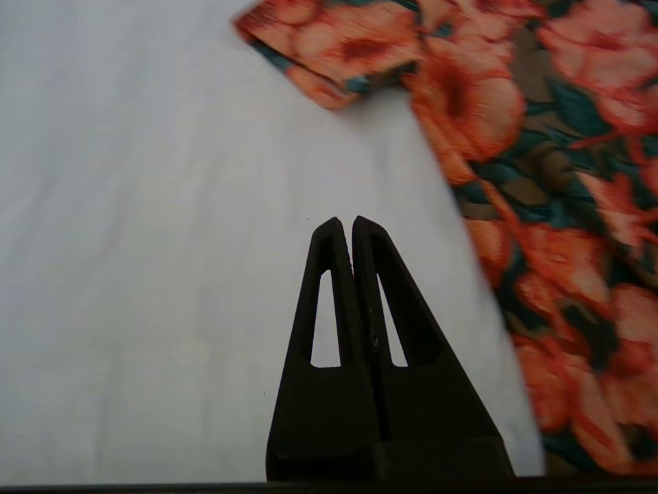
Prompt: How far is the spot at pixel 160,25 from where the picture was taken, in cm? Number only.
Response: 40.0

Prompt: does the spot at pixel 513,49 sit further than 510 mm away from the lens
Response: nope

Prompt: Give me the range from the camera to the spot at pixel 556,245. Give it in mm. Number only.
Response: 298

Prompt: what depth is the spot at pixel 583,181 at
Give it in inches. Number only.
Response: 12.0

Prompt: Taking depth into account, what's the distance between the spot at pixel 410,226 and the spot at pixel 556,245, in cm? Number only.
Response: 9.5

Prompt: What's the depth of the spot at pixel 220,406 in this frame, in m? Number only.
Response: 0.272

